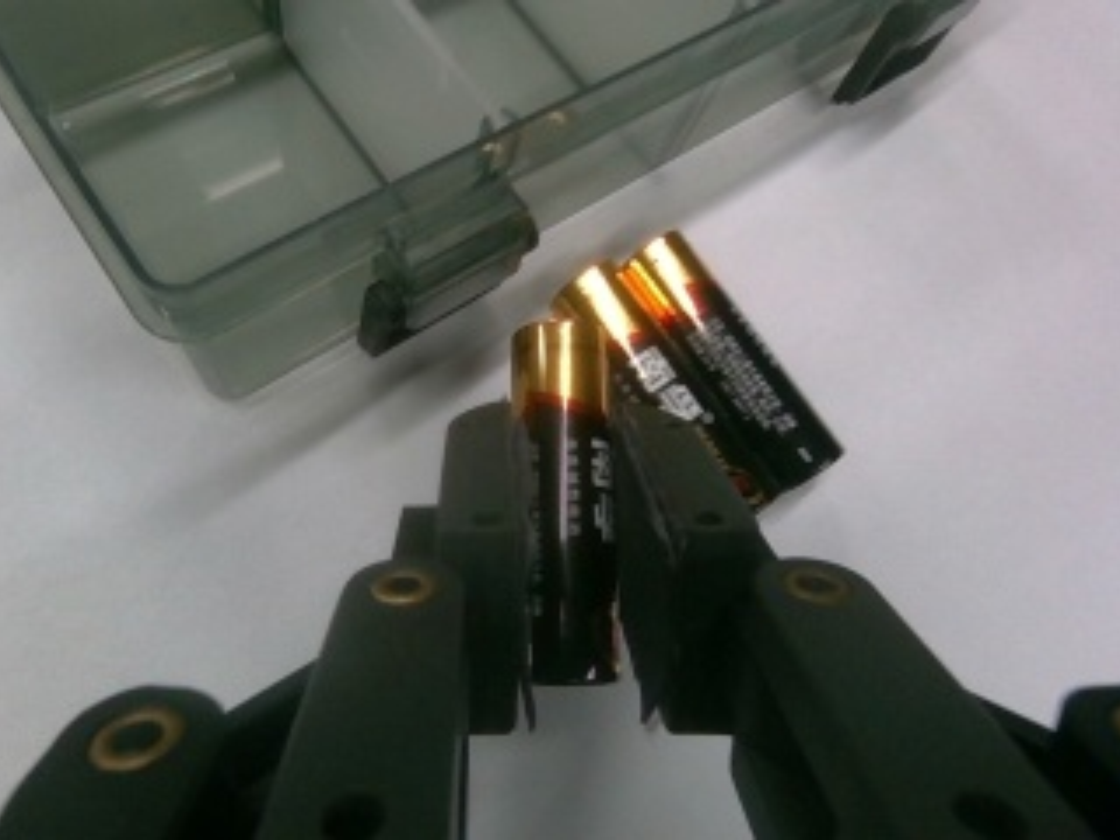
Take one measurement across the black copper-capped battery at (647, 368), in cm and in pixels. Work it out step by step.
Physical span ≈ 4.9 cm
Edge pixels: (577, 282), (759, 504)
Span in pixels = sqrt((759 - 577)^2 + (504 - 282)^2) = 287 px
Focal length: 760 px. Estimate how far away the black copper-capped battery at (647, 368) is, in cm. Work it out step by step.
Depth = focal length * physical span / span in pixels = 760 * 4.9 / 287 = 13.0 cm
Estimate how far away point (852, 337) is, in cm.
15.1
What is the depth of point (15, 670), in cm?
10.8
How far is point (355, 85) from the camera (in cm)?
13.0
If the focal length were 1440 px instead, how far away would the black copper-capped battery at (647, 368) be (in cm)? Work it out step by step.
Depth = focal length * physical span / span in pixels = 1440 * 4.9 / 287 = 24.6 cm
